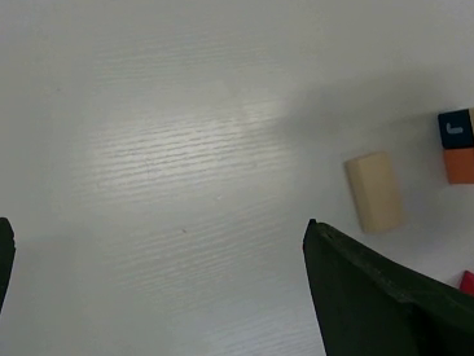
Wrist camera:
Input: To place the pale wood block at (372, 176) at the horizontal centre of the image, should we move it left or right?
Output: left
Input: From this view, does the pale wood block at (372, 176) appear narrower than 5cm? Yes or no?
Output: yes
